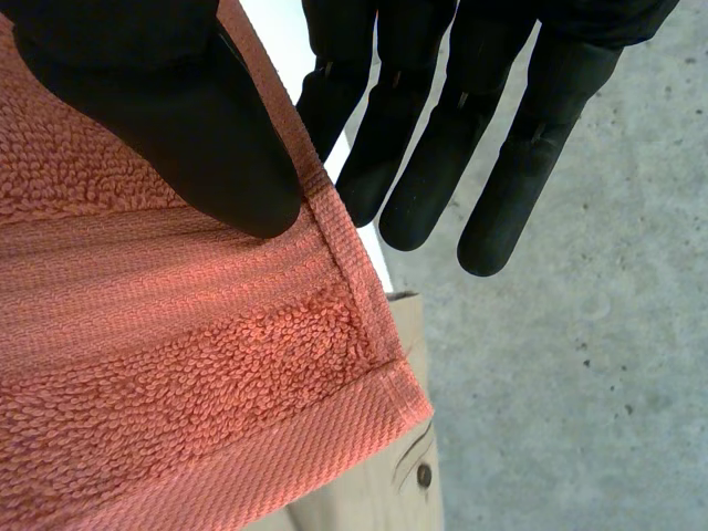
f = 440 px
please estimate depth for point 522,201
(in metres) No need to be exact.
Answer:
I'd estimate 0.12 metres.
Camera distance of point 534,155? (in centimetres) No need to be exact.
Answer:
12 centimetres from the camera.
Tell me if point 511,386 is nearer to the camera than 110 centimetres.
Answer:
Yes.
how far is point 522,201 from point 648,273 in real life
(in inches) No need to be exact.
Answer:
I get 18 inches.
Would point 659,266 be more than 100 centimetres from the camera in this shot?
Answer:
No.
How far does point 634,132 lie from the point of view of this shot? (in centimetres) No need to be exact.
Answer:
Roughly 46 centimetres from the viewpoint.
